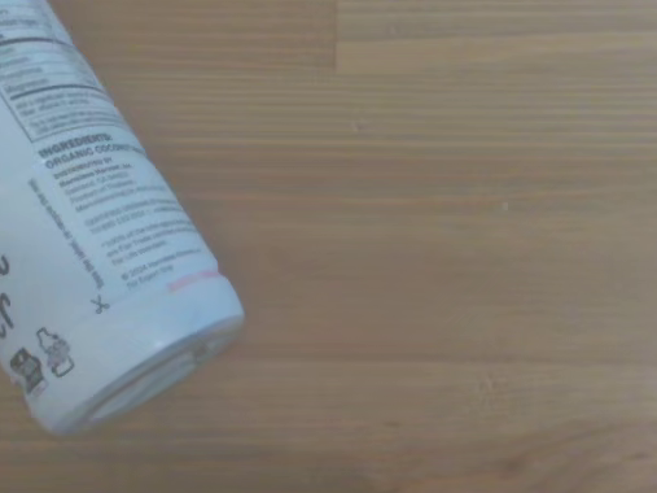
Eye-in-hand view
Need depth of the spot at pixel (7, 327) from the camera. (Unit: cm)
around 19.2 cm
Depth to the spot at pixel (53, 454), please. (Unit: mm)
around 242 mm
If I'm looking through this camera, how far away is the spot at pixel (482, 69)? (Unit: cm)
around 25.2 cm
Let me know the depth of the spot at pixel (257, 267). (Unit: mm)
around 247 mm
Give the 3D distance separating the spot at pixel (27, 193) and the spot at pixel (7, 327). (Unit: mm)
around 32 mm
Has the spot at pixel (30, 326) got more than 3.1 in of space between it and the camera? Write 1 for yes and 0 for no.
1
